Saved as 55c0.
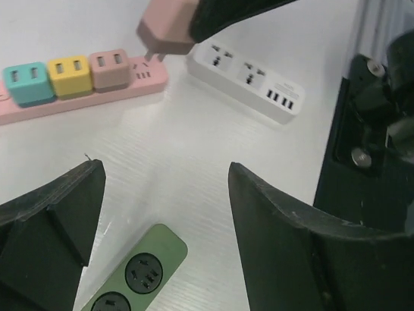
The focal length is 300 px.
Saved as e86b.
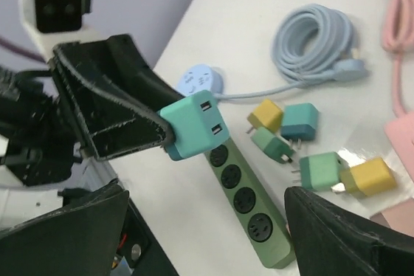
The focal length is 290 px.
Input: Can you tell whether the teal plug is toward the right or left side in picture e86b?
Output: right
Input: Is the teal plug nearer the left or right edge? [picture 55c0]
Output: left
